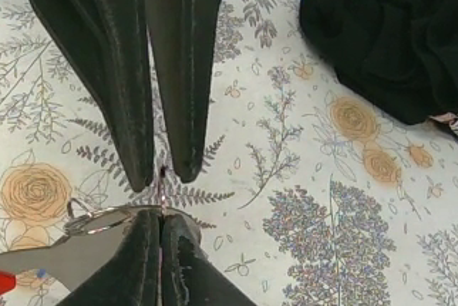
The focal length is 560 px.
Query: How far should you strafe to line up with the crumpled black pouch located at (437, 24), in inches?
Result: right: 7.6 in
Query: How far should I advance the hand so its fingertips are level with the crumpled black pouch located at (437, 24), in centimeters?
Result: 24.2 cm
